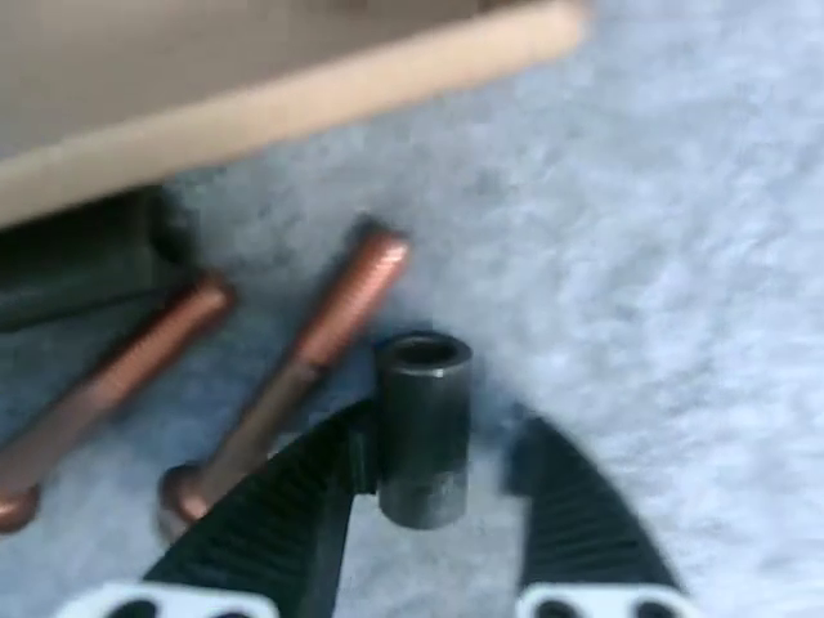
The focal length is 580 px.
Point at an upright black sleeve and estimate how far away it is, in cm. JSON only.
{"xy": [421, 444], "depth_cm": 10.3}
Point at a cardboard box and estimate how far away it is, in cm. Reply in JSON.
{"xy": [285, 97], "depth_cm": 4.6}
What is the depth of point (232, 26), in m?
0.09
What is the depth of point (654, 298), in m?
0.11
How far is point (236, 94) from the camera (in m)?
0.05
